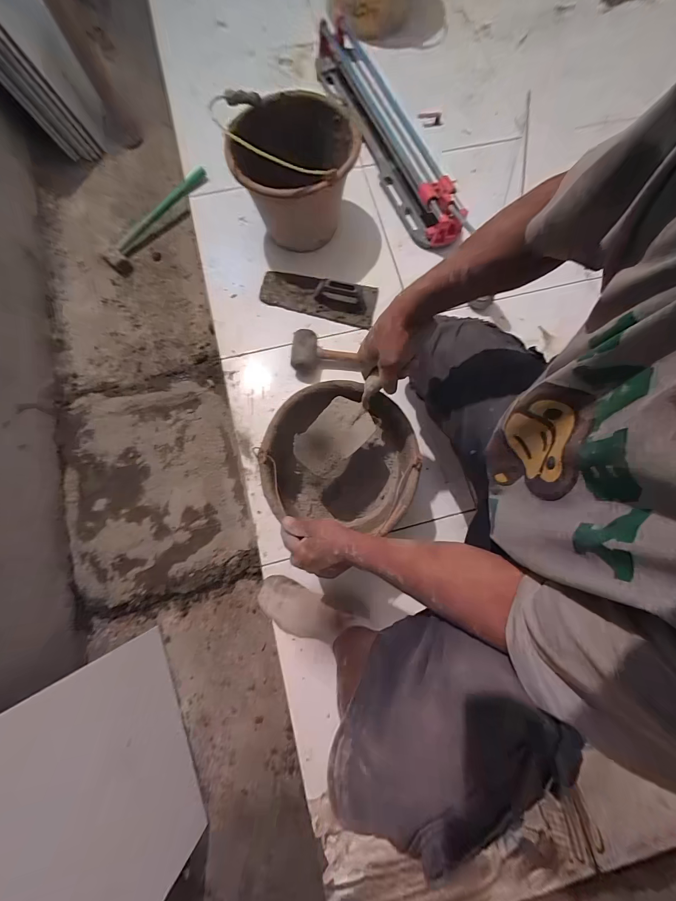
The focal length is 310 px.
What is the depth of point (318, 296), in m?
0.745
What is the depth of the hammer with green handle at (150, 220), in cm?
85.2
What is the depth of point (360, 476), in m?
0.505
